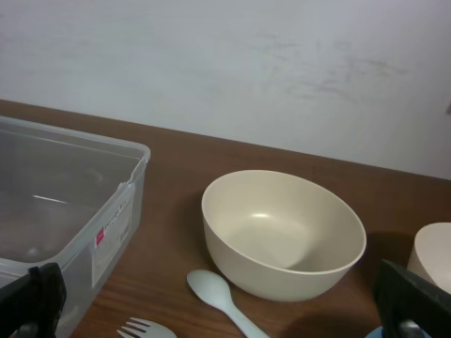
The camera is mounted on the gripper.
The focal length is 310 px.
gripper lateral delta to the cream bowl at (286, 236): 0.09 m right
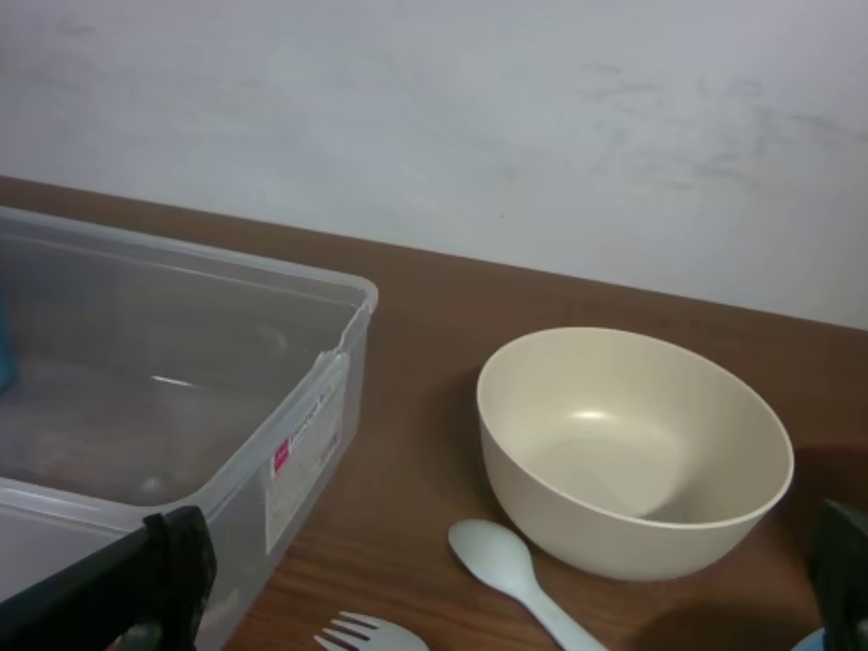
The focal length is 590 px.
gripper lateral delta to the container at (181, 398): 0.20 m left
